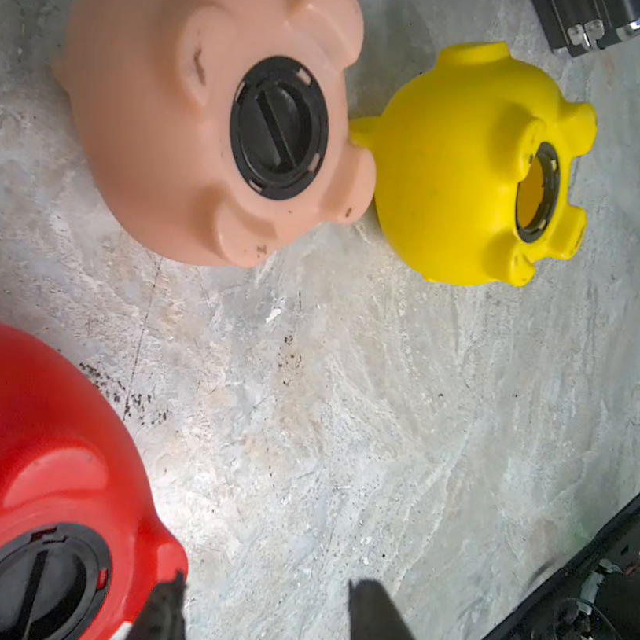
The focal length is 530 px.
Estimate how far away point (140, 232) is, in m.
0.198
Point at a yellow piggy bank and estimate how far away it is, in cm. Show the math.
Pixel: (476, 137)
Edges: (414, 79), (555, 257)
Size in pixels = √((555 - 414)² + (257 - 79)²) = 227 px
Real size ≈ 11.7 cm
Distance = focal length × real size / size in pixels = 530 × 11.7 / 227 = 27.3 cm
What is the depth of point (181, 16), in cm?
15.4
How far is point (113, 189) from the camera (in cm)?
19.0
